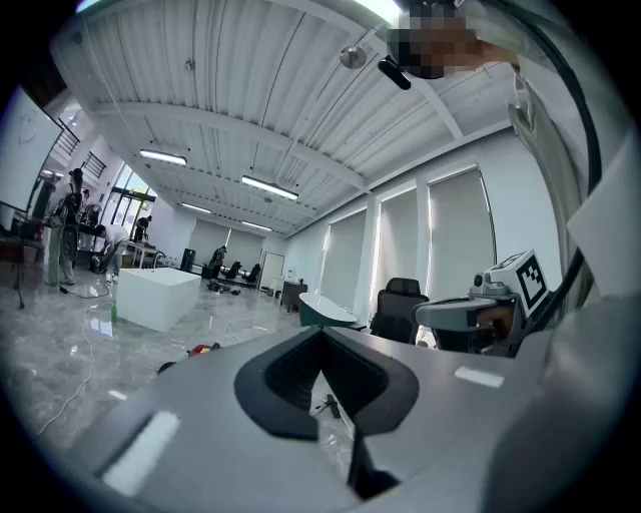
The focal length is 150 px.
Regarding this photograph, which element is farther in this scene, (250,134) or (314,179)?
(314,179)

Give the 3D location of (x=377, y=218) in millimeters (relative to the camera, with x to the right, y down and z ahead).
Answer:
(1039, -637, 2581)

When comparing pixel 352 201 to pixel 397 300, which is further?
pixel 352 201

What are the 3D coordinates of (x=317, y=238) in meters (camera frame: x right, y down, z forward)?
(-0.044, -0.458, 4.493)

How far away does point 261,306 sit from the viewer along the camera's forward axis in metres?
3.846

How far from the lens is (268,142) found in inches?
71.94

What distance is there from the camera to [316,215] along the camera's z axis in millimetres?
4246

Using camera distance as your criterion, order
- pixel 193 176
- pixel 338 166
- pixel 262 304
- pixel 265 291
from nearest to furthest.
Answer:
pixel 338 166 < pixel 193 176 < pixel 262 304 < pixel 265 291

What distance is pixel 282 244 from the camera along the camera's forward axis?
5607 millimetres

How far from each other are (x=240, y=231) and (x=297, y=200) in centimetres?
263.2

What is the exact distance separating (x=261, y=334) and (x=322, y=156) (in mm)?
2960

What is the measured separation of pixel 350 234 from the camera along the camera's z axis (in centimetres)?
334.0

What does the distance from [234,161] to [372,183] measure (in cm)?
273.6

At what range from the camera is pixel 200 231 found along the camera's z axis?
15.071 ft

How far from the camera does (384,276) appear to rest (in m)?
2.292

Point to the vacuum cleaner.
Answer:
(203,349)

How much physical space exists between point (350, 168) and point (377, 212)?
93.4cm

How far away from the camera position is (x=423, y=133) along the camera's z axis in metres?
1.438
